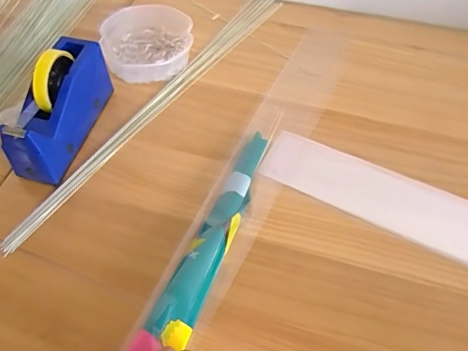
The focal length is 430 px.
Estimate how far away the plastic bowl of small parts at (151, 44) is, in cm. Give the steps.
Edge pixels: (99, 41), (193, 41)
Real span ≈ 15.8 cm
Span in the image = 193 − 99 = 94 px
Distance from the camera = focal length × real span / span in the image = 430 × 15.8 / 94 = 72.3 cm
